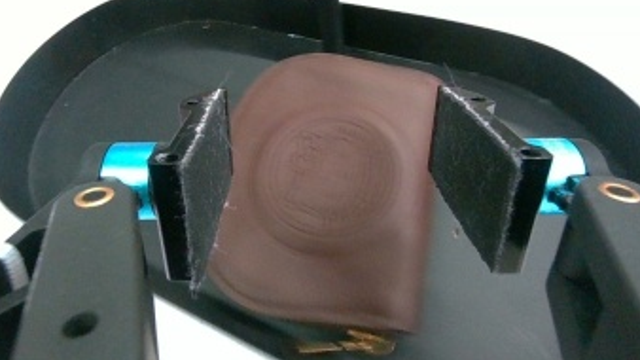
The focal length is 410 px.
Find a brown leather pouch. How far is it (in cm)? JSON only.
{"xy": [320, 254], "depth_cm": 14.2}
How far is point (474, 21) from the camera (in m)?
0.246
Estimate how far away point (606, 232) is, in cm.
6.3
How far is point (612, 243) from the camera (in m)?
0.061
